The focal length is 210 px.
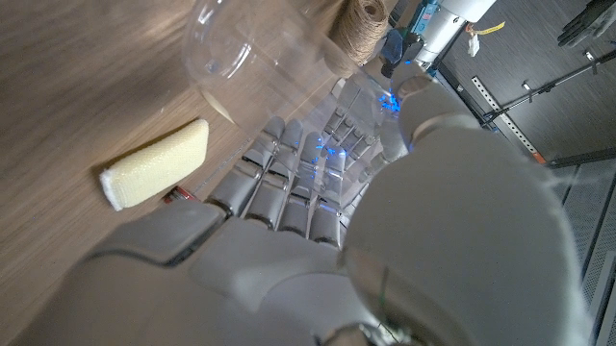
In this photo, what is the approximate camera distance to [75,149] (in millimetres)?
149

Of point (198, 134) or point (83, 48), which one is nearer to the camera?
point (83, 48)

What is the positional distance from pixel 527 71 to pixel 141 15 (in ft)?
7.293

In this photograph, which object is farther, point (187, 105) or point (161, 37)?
point (187, 105)

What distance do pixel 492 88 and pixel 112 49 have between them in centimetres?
230.5

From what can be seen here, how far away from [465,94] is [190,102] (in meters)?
2.287

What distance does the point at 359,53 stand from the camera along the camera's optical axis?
36.1cm

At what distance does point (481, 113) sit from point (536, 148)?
0.495 m

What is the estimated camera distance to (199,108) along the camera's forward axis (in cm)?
23.0

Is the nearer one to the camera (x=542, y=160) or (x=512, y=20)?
(x=512, y=20)

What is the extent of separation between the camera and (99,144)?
0.162 meters

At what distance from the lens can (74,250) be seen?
0.763 ft

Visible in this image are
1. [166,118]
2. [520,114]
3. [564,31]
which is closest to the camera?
[166,118]

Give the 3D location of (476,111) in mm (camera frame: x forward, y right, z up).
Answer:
(1887, 1455, 567)

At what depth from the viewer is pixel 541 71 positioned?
146.8cm

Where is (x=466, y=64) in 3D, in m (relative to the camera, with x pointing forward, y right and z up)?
(1.720, 1.241, 0.859)

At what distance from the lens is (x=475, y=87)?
5.850 ft

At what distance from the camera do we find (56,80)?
0.112 metres

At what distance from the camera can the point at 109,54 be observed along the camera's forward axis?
0.123 metres

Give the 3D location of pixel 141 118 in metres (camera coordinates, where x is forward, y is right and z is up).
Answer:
(0.176, -0.140, 0.047)

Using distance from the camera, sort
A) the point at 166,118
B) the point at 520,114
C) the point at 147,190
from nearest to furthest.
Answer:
the point at 166,118
the point at 147,190
the point at 520,114

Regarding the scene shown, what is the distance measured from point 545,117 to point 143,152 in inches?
95.35

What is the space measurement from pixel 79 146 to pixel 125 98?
0.146 ft
